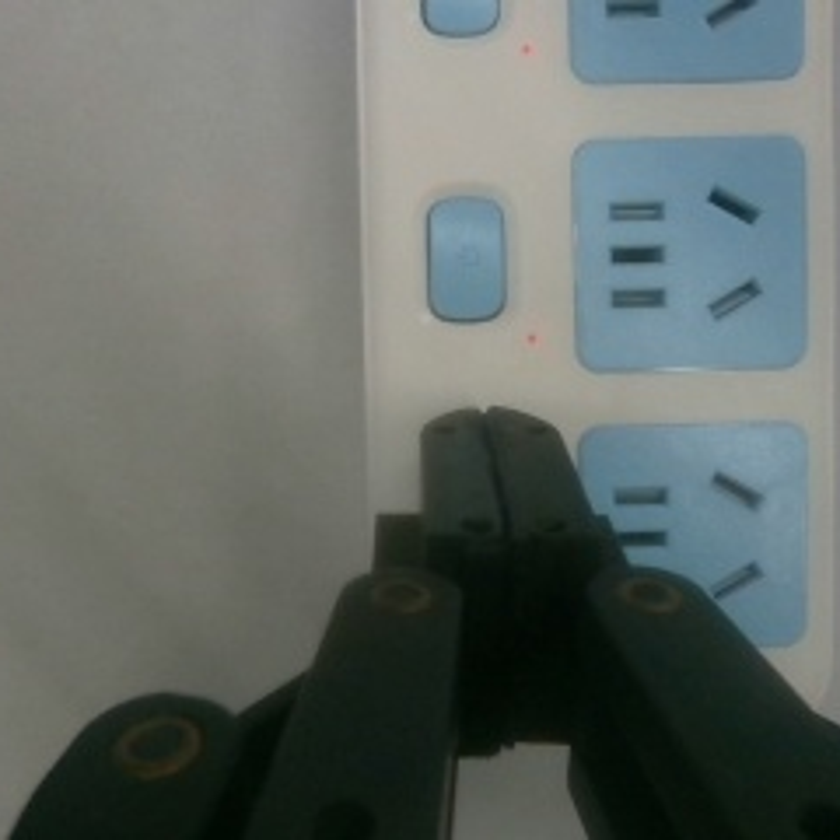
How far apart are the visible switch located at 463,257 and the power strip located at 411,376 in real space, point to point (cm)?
approx. 1.9 cm
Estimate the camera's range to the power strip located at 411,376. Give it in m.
approx. 0.114 m
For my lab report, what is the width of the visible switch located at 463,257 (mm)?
approx. 11 mm
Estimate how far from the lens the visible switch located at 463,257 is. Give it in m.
approx. 0.113 m
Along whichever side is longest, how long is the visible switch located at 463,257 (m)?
approx. 0.018 m
